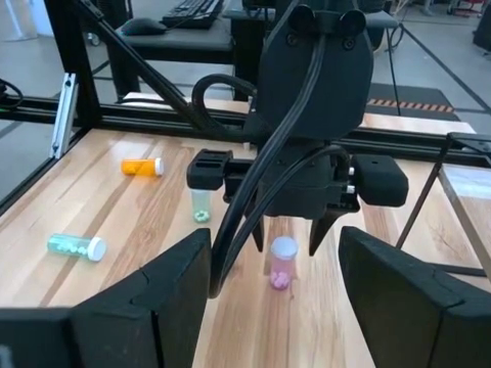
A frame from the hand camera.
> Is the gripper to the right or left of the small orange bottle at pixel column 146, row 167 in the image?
right
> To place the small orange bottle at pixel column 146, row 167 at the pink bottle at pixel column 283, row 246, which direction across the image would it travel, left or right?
right
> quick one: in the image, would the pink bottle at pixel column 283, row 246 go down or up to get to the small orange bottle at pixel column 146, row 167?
up
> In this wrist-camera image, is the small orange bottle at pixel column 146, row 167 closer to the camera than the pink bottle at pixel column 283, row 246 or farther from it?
farther
